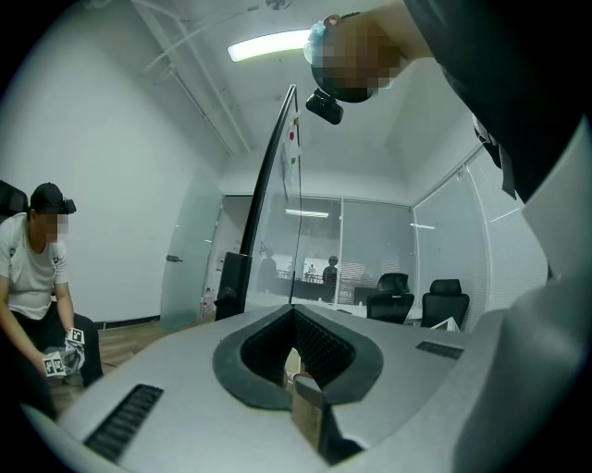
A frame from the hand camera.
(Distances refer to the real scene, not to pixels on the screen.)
| point (305, 111) to point (318, 263) straight line | 2.48 meters |
| point (376, 232) camera depth | 1.96 meters |
| range to point (251, 163) | 2.53 meters |
| point (308, 263)–point (313, 197) distance | 1.05 meters |
| measured depth of point (318, 263) | 2.00 meters |
| point (362, 217) range from camera | 2.03 meters |
| lens-to-point (305, 111) distance | 1.84 meters |
